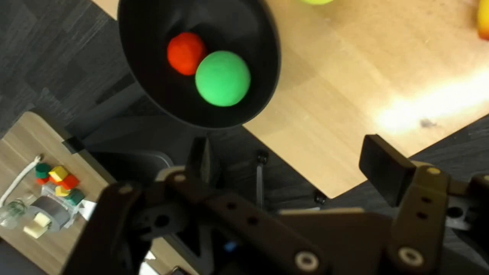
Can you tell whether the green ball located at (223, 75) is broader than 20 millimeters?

Yes

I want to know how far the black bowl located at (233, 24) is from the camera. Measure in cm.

Approx. 30.7 centimeters

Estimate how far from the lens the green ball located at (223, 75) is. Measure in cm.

Approx. 27.9 centimeters

